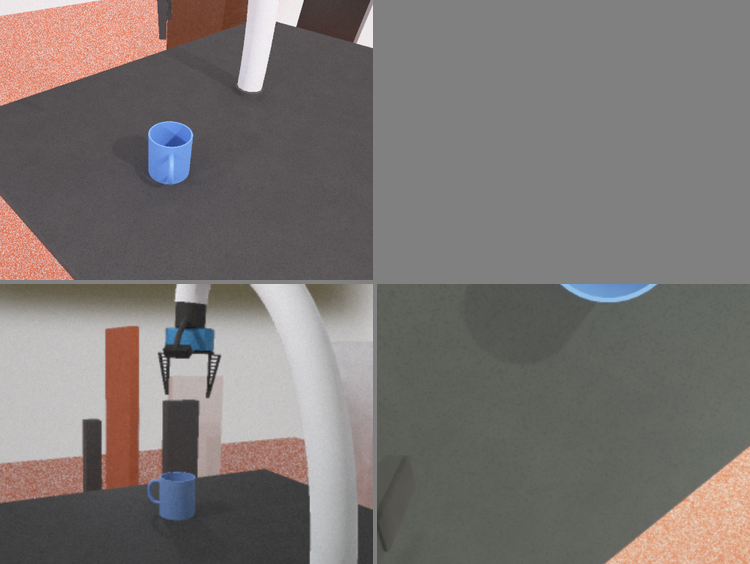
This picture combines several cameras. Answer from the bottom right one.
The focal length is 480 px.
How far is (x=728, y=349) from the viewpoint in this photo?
0.426 m

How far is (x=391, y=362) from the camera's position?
0.438m

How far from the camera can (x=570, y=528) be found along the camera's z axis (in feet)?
1.814

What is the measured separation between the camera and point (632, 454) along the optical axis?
19.43 inches

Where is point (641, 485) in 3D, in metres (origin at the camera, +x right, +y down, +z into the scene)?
(0.084, 0.066, 0.517)

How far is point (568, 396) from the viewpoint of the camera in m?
0.455

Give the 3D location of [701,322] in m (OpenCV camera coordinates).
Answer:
(0.119, -0.088, 0.413)

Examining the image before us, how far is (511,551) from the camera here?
0.575 m

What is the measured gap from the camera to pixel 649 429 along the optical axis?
476mm

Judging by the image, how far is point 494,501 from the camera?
531 mm

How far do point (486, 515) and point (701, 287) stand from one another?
328 millimetres

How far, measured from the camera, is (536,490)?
0.522 metres

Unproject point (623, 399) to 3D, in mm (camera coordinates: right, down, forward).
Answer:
(57, -23, 457)
